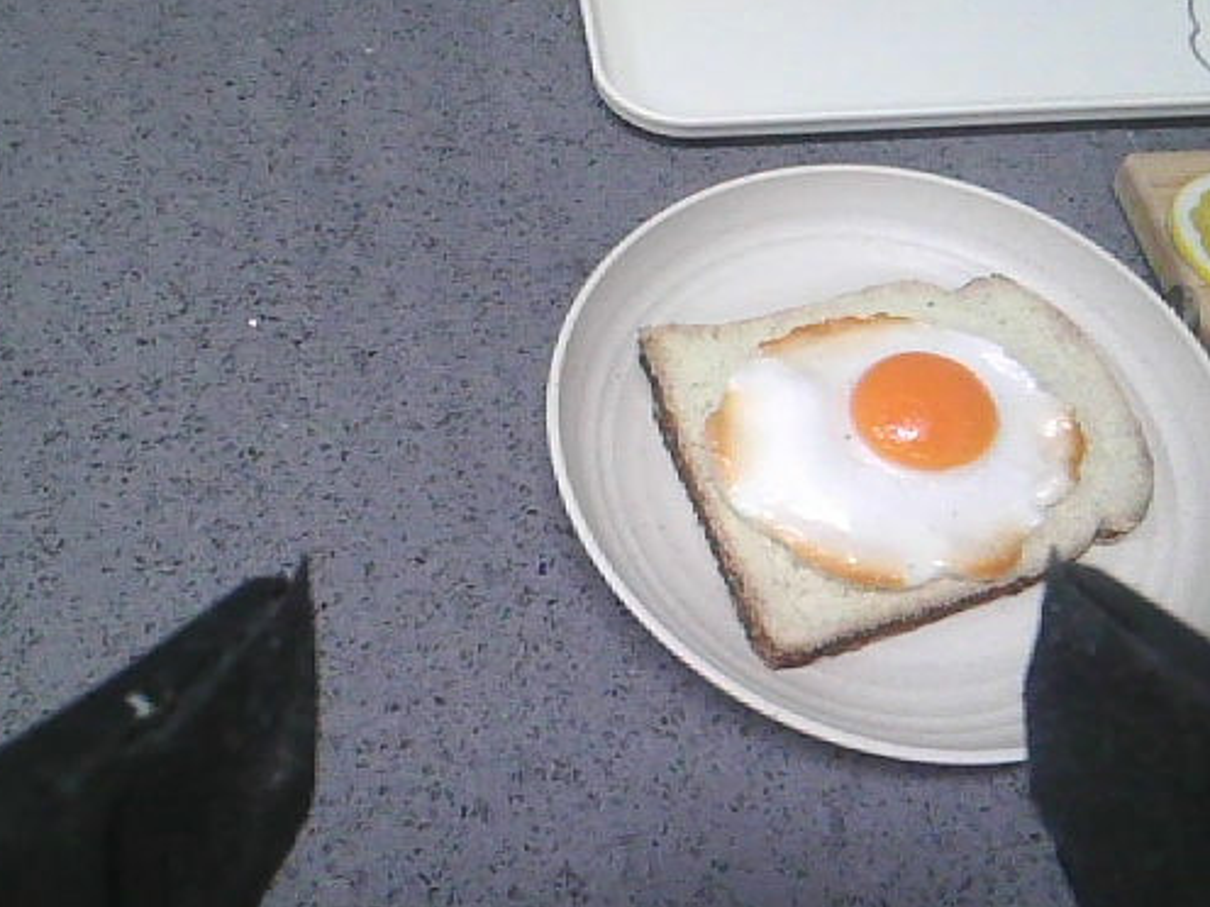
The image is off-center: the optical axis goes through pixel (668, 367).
### Please provide the camera-relative position of the fried egg as an (x, y, z) triple in cm, using the convention x forward, y left, z up.
(33.1, -6.2, -2.1)

### Suppose the camera sits at the origin with axes x forward, y left, z up. Where, in cm, is the bread slice?
(30.7, -3.5, -6.4)

